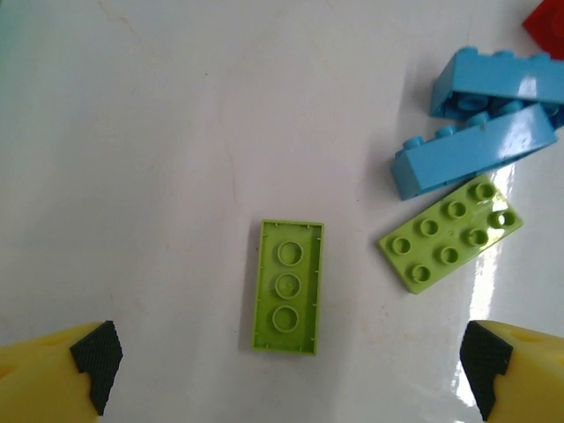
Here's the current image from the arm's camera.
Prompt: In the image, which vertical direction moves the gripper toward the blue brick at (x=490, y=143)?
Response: Up

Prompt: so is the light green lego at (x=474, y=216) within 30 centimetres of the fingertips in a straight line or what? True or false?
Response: True

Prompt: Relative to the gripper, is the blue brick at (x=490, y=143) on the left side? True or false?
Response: False

